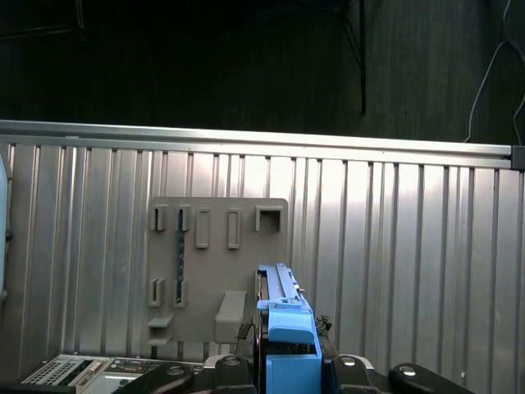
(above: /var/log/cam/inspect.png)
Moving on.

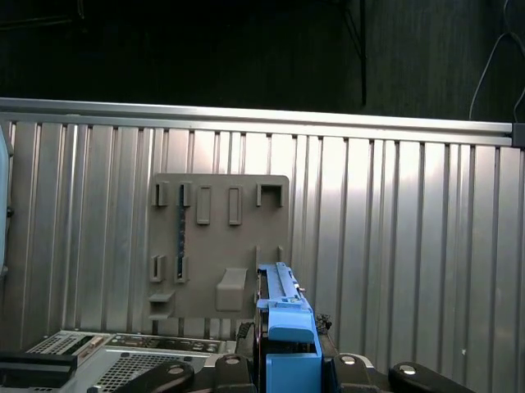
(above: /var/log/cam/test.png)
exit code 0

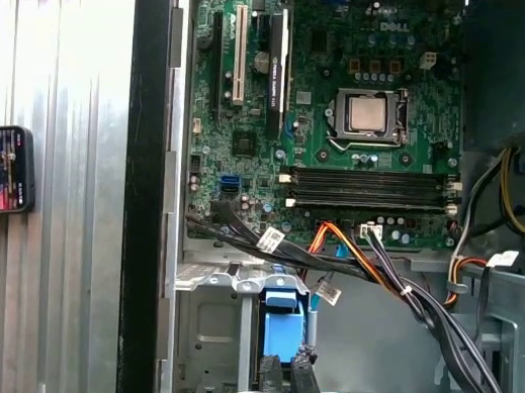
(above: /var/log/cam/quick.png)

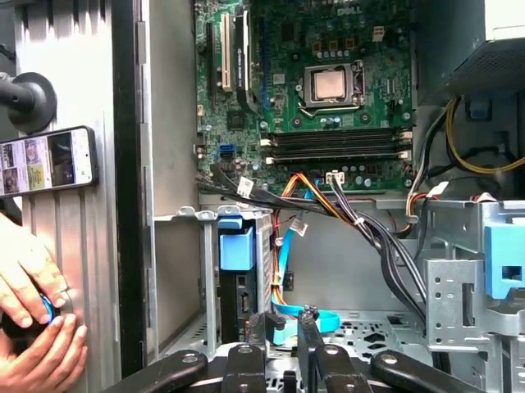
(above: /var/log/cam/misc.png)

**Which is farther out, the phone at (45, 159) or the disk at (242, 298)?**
The phone.

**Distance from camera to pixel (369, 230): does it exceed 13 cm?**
Yes.

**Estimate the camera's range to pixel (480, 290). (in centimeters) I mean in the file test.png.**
About 49.6 cm.

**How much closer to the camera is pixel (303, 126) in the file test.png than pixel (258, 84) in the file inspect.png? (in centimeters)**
77.6 cm.

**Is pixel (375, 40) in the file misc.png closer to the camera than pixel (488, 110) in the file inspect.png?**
Yes.

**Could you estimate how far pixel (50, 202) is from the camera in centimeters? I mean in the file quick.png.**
About 37.1 cm.

